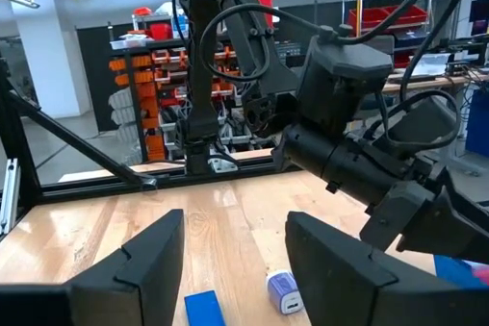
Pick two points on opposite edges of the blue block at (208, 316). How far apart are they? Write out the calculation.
Actual span ≈ 3.3 cm
Edges: (189, 321), (222, 314)
Span in the image = √((222 - 189)² + (321 - 314)²) = 34 px
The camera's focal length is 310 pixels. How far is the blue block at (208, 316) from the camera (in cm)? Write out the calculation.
Depth = focal length × actual span / span in the image = 310 × 3.3 / 34 = 30.1 cm
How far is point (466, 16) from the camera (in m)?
4.492
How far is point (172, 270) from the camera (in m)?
0.084
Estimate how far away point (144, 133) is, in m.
2.662
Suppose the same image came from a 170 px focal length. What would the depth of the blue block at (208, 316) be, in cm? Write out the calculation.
Depth = focal length × actual span / span in the image = 170 × 3.3 / 34 = 16.5 cm
